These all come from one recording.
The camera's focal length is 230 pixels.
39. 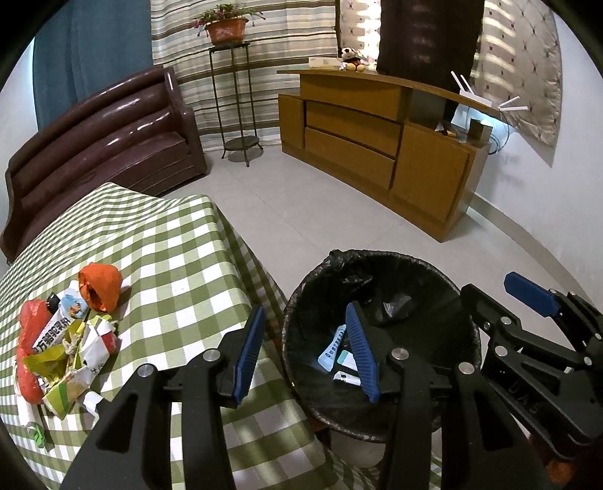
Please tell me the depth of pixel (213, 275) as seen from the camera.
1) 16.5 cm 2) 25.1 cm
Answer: 1
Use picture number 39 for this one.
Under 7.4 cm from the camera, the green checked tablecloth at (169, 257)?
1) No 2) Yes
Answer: 1
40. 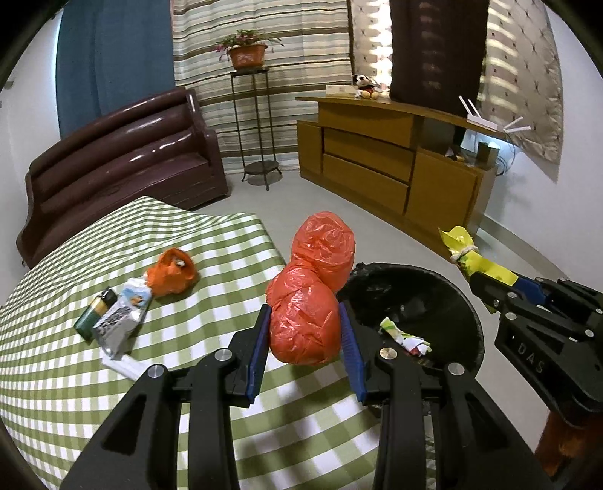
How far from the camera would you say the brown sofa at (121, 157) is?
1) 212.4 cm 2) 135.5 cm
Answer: 2
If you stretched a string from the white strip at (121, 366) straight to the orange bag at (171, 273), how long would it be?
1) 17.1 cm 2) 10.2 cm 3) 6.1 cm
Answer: 2
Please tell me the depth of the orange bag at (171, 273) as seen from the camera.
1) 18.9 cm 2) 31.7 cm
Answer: 1
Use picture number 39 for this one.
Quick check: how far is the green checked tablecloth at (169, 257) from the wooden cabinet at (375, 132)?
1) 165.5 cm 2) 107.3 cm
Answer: 2
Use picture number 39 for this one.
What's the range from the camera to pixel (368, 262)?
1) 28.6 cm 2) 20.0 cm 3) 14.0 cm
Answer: 1
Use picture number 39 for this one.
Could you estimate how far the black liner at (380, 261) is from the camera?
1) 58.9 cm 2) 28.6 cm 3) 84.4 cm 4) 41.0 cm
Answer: 2
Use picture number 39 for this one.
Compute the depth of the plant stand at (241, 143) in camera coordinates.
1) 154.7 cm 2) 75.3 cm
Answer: 1
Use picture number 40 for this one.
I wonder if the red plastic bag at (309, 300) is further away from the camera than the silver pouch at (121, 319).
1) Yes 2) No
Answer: 2
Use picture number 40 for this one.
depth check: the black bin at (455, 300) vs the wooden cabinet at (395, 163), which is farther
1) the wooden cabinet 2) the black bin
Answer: 1
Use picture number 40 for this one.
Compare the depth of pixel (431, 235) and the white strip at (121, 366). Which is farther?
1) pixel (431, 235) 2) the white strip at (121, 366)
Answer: 1
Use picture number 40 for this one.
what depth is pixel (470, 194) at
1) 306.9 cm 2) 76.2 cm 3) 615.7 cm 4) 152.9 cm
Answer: 2
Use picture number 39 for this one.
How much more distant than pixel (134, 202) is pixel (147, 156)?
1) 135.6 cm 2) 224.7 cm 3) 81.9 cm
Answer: 3
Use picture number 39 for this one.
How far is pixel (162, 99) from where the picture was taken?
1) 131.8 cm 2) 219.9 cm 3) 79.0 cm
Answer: 1
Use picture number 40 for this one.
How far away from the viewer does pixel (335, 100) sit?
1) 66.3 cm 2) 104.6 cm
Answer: 2
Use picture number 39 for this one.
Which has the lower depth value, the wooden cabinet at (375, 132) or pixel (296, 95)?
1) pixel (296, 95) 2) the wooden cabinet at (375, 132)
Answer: 2
